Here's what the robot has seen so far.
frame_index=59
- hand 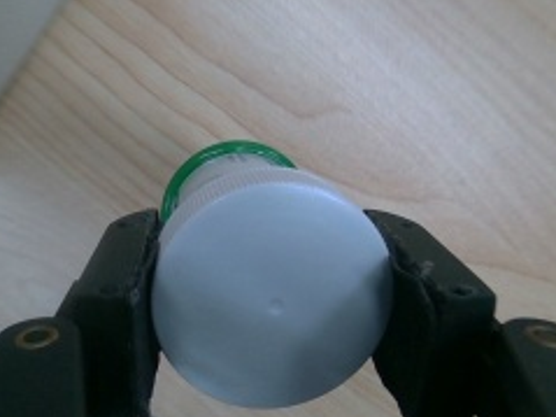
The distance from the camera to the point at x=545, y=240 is 21.1 centimeters.
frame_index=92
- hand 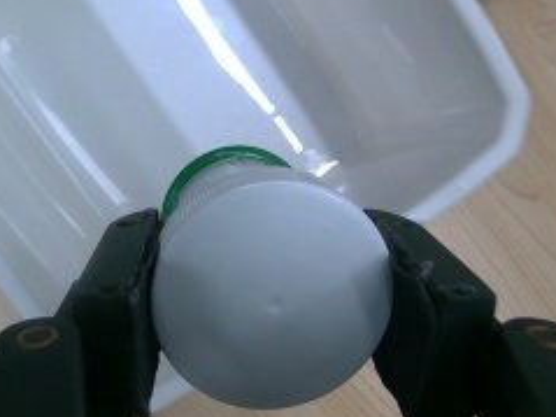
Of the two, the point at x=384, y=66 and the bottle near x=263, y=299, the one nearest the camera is the bottle near x=263, y=299.
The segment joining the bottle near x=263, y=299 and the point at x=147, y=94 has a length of 22.2 centimeters.
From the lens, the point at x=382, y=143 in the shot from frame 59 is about 19.5 centimeters away.
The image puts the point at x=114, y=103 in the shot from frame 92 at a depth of 27.7 centimeters.
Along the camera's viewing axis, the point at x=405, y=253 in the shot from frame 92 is 8.9 centimeters out.
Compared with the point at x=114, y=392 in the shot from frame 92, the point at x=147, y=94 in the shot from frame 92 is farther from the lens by 20.6 centimeters.
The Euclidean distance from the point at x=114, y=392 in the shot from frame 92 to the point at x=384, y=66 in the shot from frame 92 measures 23.7 centimeters.
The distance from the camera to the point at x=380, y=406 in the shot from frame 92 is 31.5 centimeters.
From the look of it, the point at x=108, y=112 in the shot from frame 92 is 27.7 centimeters from the camera.
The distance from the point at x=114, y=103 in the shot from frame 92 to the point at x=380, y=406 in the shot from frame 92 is 24.0 centimeters.
